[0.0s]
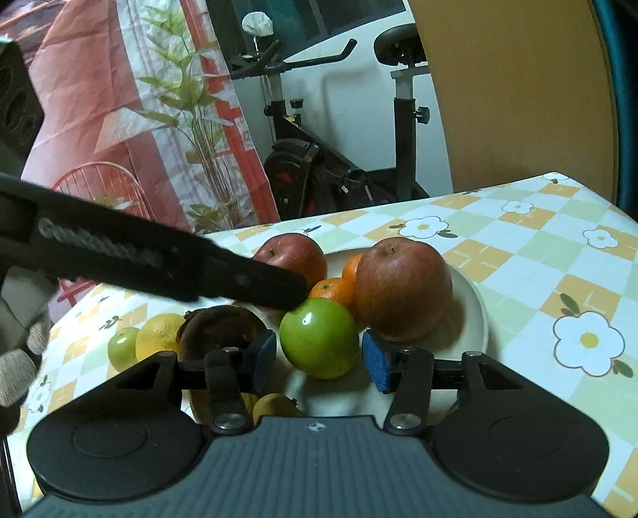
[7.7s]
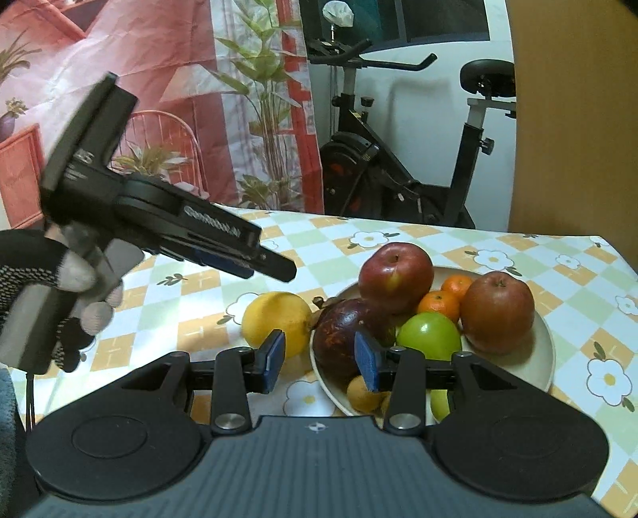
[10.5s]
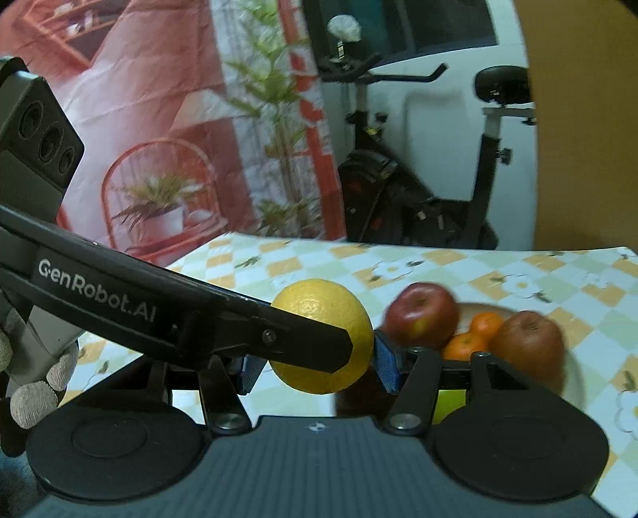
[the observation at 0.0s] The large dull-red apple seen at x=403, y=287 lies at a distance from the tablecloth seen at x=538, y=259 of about 0.15 m.
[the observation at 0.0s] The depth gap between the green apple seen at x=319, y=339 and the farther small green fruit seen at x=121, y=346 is 0.07 m.
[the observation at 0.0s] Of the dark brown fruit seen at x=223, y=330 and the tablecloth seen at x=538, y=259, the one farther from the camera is the tablecloth.
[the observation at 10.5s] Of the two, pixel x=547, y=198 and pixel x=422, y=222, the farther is pixel x=422, y=222.
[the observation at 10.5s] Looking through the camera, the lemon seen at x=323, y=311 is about 0.12 m away.
